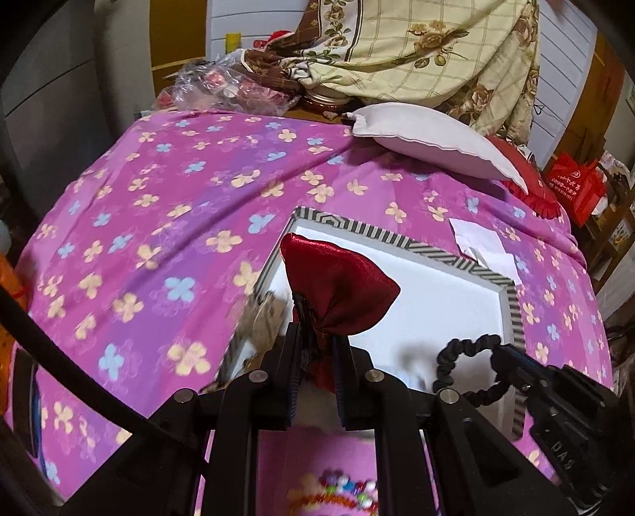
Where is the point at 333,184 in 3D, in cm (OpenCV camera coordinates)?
(2.4, -13.1, 37.4)

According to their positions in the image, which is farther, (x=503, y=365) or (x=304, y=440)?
(x=304, y=440)

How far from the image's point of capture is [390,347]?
24.0 cm

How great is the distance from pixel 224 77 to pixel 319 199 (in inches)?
25.52

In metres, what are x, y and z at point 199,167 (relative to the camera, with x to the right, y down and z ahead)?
(-0.216, -0.181, 0.384)

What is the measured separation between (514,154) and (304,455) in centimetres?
91.7

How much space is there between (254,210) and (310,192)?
0.284 feet

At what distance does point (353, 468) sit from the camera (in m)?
0.17

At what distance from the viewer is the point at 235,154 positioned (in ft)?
1.36

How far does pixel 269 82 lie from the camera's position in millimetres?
577

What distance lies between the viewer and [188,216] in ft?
0.94

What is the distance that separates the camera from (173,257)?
0.27 m

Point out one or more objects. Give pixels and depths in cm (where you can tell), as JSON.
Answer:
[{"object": "red satin bow", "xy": [337, 285]}, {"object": "white tray", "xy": [449, 294], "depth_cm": 28.7}, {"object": "scrunchie", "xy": [468, 365], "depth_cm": 23.1}]

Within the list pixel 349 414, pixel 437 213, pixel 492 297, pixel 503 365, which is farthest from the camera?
pixel 437 213

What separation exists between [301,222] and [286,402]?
0.26m

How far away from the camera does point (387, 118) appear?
37.5cm

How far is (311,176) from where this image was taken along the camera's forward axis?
0.39 meters

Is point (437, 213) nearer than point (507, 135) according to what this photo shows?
Yes
